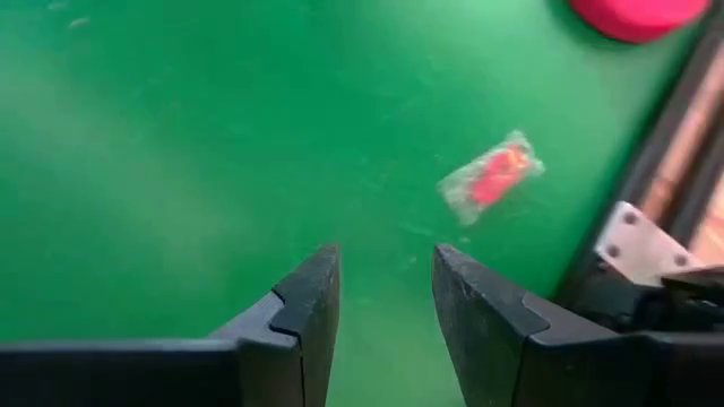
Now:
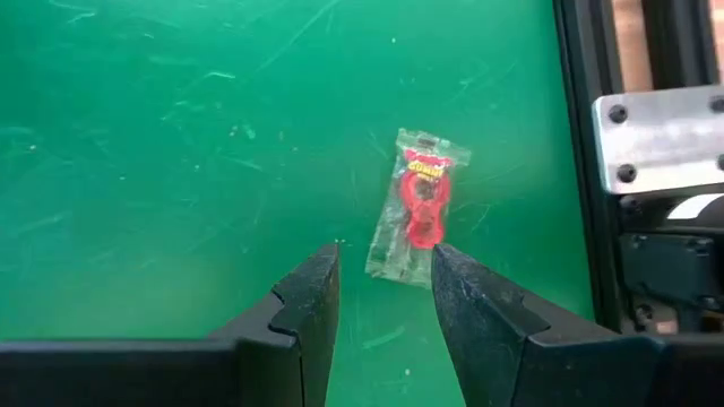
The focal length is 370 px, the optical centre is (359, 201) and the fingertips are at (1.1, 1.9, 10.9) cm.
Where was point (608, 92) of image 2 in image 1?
[633, 201]
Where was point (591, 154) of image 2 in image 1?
[599, 228]
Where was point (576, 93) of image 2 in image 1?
[616, 186]
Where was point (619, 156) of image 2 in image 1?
[615, 240]
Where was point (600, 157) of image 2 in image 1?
[605, 230]
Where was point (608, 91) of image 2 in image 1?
[633, 200]
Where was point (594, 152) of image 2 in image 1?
[602, 228]
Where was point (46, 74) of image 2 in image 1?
out of view
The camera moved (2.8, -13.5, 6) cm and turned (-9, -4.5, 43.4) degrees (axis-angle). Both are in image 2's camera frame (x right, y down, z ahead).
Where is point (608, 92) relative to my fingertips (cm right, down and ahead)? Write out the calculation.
In image 1: (633, 201)
Lens distortion: small
Without the rotation = (633, 201) rotated by (9, 4.5, -43.4) degrees = (588, -78)
Parallax in y = -78 - 92 = -170 px
Pixels from centre = -78 - 201 = -279 px
Depth = (focal length * move down - pixels from centre * move ahead) / parallax = (370 * (-13.5) - (-279) * 6) / (-170) = (-4995 - (-1674)) / (-170) = -3321 / (-170) = 19.5 cm
Right of the camera: about 13.3 cm
Down from the camera: about -5.9 cm
Offset = (right, down, depth) - fingertips = (13.3, -5.9, 19.5) - (1.1, 1.9, 10.9) = (12.2, -7.8, 8.6) cm
Would closing now pinch that exact spot? no
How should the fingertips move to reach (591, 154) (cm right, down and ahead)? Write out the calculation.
In image 1: (599, 228)
Lens distortion: small
Without the rotation = (599, 228) rotated by (9, 4.5, -43.4) degrees = (576, -25)
Parallax in y = -25 - 154 = -179 px
Pixels from centre = -25 - 201 = -226 px
Depth = (focal length * move down - pixels from centre * move ahead) / parallax = (370 * (-13.5) - (-226) * 6) / (-179) = (-4995 - (-1356)) / (-179) = -3639 / (-179) = 20.3 cm
Right of the camera: about 12.9 cm
Down from the camera: about -2.6 cm
Offset = (right, down, depth) - fingertips = (12.9, -2.6, 20.3) - (1.1, 1.9, 10.9) = (11.8, -4.5, 9.4) cm
Would closing now pinch that exact spot? no
